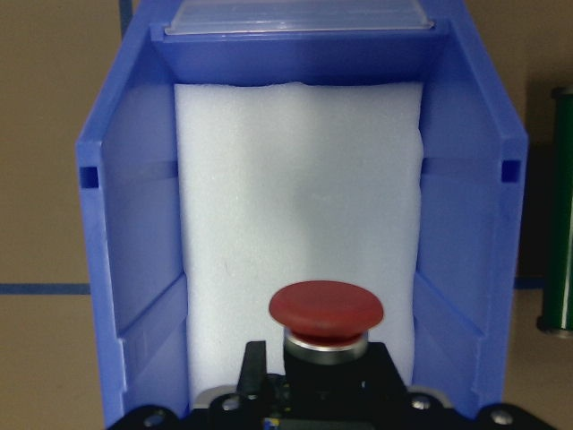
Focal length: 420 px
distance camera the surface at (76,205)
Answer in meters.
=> I'd estimate 0.336 meters.
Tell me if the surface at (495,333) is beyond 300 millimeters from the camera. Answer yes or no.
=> No
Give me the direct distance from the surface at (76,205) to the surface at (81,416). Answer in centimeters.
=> Somewhere around 18.6 centimeters.
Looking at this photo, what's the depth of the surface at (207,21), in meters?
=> It's roughly 0.254 meters from the lens.
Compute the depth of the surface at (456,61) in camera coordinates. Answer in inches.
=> Somewhere near 9.2 inches.
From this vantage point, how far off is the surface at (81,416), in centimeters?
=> It's 36.2 centimeters away.
